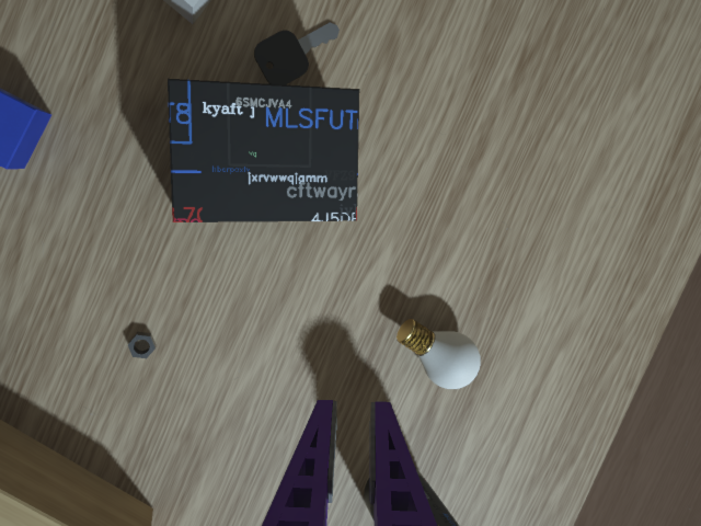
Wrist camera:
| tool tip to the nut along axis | 0.131 meters |
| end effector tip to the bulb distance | 0.203 meters |
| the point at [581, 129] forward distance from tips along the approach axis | 0.263 meters |
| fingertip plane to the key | 0.225 meters |
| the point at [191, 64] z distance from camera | 0.305 meters |
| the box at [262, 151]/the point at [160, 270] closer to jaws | the box at [262, 151] |
